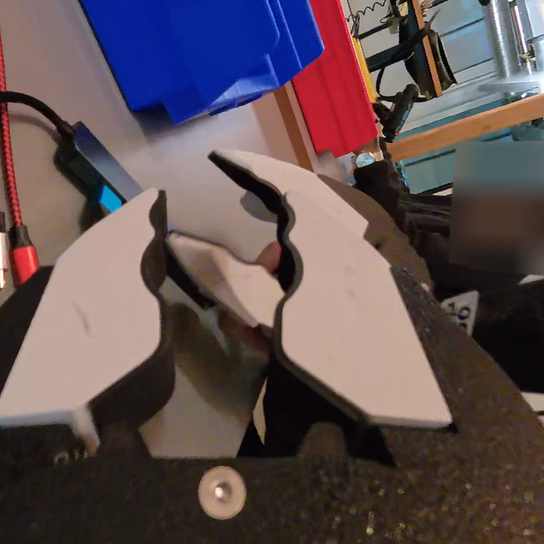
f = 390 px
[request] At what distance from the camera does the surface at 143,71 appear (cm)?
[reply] 20.5
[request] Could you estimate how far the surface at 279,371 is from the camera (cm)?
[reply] 7.6
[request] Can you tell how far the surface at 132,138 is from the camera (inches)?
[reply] 8.6
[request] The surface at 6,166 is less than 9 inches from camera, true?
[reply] Yes.
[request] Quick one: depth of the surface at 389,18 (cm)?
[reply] 283.1
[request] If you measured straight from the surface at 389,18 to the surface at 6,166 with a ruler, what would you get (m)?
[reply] 3.422
